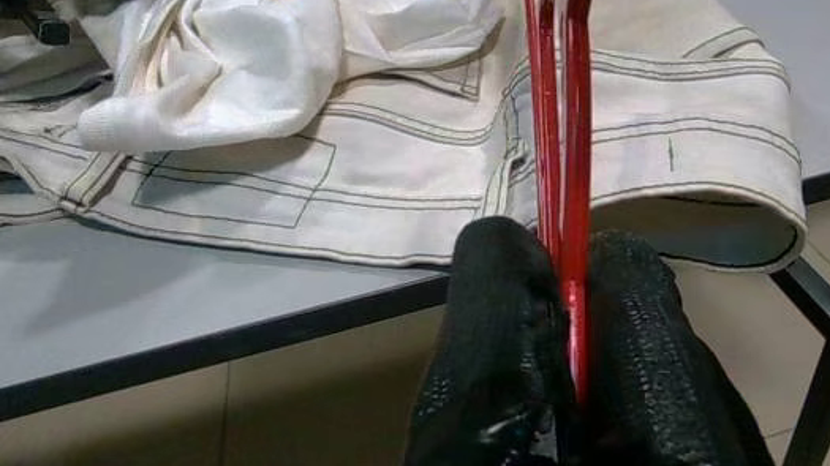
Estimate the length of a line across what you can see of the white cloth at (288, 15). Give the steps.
True span ≈ 21.0 cm
Endpoints: (82, 25), (495, 6)
Apparent span = √((495 - 82)² + (25 - 6)²) = 413 px
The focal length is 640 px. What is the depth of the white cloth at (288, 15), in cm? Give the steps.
Distance from the camera = focal length × true span / apparent span = 640 × 21.0 / 413 = 32.5 cm
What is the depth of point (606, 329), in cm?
7.0
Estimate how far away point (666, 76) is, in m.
0.263
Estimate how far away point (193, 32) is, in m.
0.321
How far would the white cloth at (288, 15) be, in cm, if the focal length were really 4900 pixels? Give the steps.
Distance from the camera = focal length × true span / apparent span = 4900 × 21.0 / 413 = 249.2 cm
